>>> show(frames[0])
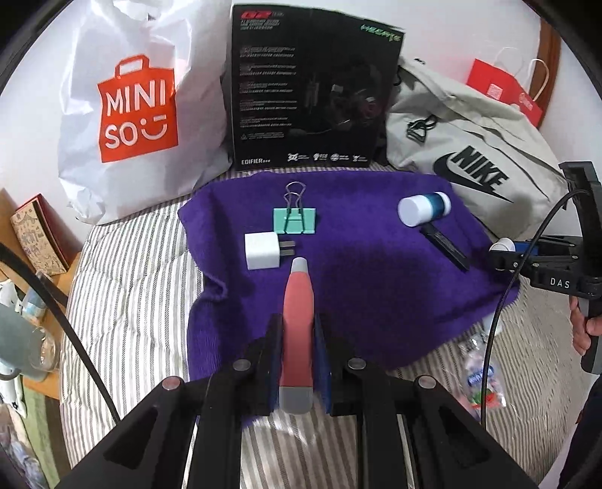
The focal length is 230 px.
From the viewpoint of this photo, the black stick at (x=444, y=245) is 23.8 cm away.
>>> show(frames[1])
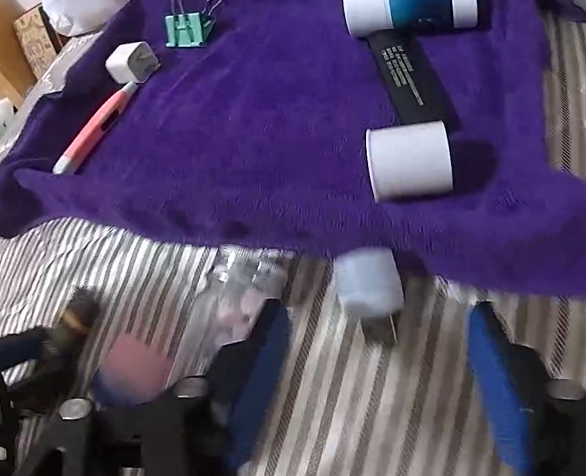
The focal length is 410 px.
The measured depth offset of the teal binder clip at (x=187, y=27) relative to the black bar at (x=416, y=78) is 9.5 cm.
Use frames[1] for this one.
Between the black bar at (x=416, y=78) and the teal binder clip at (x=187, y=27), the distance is 19.1 cm.
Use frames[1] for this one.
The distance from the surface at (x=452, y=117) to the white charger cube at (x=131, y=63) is 23.6 cm.
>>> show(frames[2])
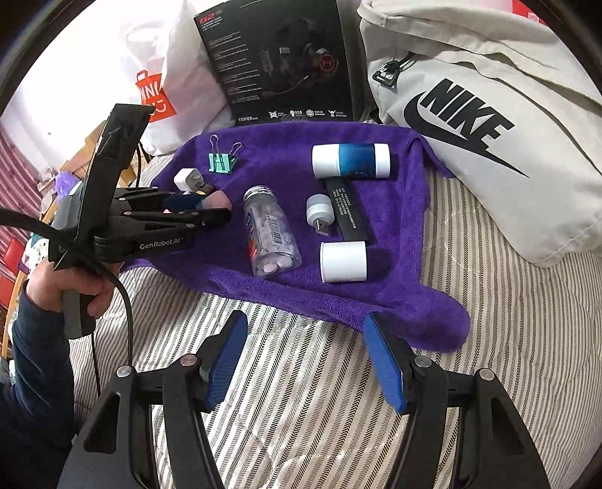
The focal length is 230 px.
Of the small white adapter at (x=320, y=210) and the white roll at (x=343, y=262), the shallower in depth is the white roll.
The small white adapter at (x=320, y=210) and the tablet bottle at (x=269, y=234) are 4.7 cm apart.
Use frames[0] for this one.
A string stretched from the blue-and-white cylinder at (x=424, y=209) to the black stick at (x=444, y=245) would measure 5.0 cm.
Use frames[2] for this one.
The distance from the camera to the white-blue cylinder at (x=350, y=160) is 20.3 cm.
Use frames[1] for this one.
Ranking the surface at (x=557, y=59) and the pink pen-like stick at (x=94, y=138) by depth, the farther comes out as the pink pen-like stick at (x=94, y=138).
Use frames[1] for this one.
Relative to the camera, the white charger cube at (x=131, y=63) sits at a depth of 27.5 cm.
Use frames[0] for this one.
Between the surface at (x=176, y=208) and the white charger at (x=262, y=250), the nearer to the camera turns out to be the white charger at (x=262, y=250).
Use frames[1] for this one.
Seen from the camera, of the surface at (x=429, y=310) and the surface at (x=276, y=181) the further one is the surface at (x=276, y=181).
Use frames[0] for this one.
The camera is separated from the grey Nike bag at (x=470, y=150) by 24.0 cm.
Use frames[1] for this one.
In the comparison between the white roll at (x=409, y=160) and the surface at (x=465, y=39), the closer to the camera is the white roll at (x=409, y=160).
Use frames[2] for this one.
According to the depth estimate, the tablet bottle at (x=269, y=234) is 17.1 cm from the camera.
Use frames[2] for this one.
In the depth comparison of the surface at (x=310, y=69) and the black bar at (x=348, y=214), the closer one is the black bar at (x=348, y=214).
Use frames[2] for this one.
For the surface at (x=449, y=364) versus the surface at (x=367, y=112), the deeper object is the surface at (x=367, y=112).
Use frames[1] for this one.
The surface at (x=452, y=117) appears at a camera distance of 17.7 cm.
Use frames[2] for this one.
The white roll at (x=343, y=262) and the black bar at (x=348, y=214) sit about 5.5 cm from each other.
